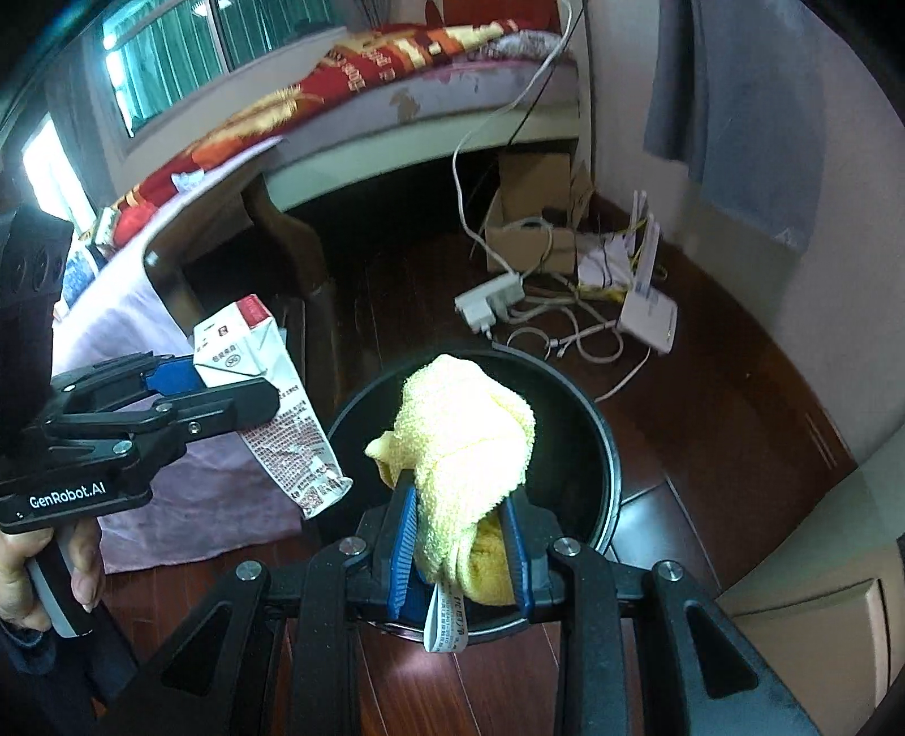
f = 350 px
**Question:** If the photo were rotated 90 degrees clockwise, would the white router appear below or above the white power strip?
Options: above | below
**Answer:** below

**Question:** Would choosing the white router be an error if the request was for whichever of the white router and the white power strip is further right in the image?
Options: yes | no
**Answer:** no

